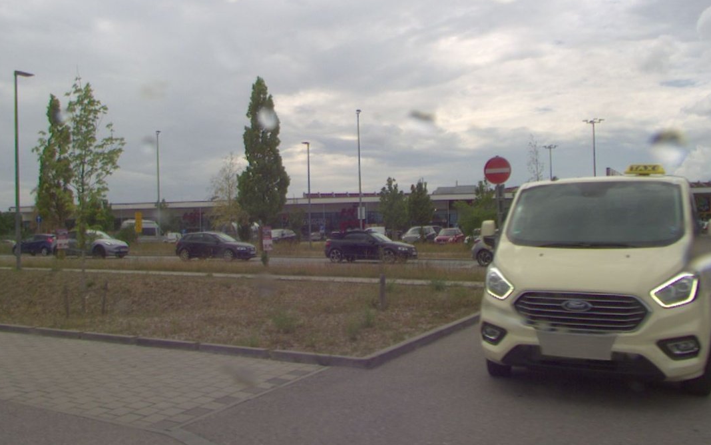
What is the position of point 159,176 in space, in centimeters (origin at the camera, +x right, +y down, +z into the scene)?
(-1811, -410, 5919)

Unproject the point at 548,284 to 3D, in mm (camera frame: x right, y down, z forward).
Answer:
(1645, 508, 5741)

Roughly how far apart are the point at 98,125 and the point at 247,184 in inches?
313

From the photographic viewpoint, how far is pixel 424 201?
48.6 meters

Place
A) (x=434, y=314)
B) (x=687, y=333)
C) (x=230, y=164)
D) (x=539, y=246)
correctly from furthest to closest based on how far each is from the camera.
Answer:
(x=230, y=164) → (x=434, y=314) → (x=539, y=246) → (x=687, y=333)

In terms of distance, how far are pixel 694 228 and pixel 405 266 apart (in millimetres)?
14942

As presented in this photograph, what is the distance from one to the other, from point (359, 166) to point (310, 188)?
7997 millimetres

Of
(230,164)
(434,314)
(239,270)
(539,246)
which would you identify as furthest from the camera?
(230,164)

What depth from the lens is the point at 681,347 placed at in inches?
212

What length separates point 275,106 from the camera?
2416 cm

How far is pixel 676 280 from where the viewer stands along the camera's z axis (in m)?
5.56

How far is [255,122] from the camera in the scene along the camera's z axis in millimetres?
23589

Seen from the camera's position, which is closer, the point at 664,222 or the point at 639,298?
the point at 639,298

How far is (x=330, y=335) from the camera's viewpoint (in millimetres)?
9150

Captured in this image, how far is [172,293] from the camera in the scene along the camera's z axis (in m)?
18.0

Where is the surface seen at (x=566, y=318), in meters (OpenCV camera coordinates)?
(1.75, 0.77, 5.59)

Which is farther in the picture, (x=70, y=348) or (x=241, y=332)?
(x=241, y=332)

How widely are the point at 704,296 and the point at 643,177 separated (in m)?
1.91

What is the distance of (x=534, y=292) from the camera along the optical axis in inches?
225

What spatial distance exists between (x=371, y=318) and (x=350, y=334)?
85cm

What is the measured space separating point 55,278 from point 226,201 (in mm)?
28044

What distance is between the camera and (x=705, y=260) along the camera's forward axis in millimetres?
6005

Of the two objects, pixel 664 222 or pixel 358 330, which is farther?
pixel 358 330
